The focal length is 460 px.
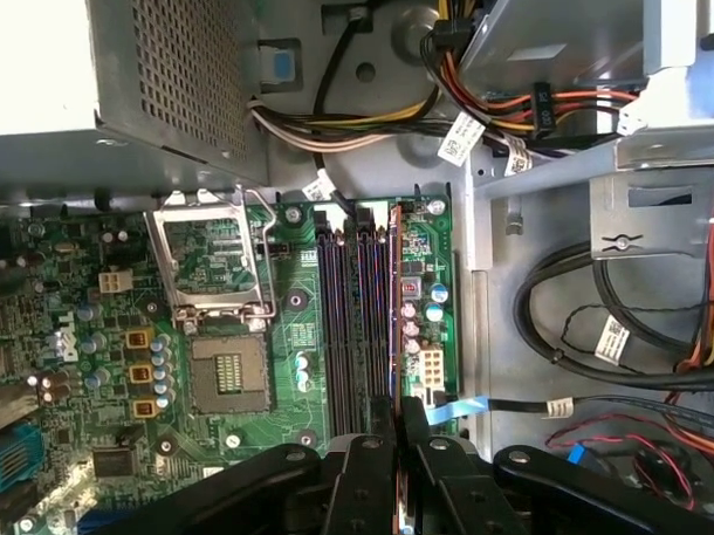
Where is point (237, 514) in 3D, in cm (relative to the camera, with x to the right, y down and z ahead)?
(-2.3, 4.8, 9.0)

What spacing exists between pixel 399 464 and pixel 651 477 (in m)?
0.169

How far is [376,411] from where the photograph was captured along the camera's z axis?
0.151 meters

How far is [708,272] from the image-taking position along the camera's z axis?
182mm

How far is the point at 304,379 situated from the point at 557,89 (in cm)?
18.9

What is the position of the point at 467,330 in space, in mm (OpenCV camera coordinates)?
(60, 34, 249)

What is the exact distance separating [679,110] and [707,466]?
23.9 centimetres

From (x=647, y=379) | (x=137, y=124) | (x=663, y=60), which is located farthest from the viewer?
(x=647, y=379)

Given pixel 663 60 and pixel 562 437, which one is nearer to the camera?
pixel 663 60

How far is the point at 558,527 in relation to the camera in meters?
0.094

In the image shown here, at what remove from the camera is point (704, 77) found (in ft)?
0.276

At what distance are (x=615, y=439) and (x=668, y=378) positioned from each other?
5.0cm

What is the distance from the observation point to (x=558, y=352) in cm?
23.5

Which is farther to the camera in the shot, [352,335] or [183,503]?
[352,335]

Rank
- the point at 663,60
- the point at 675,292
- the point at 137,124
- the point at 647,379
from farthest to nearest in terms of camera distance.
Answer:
1. the point at 675,292
2. the point at 647,379
3. the point at 137,124
4. the point at 663,60

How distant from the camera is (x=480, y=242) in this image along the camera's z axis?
23.7 centimetres

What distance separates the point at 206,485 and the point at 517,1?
5.72 inches

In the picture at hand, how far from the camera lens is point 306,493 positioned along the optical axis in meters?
0.104

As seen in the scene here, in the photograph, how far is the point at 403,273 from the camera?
0.759ft

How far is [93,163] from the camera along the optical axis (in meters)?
0.134

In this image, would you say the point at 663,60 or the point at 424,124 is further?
the point at 424,124

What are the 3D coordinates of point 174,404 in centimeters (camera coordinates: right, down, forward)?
(-9.7, 7.3, 24.6)

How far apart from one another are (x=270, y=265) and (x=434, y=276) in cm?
8.2
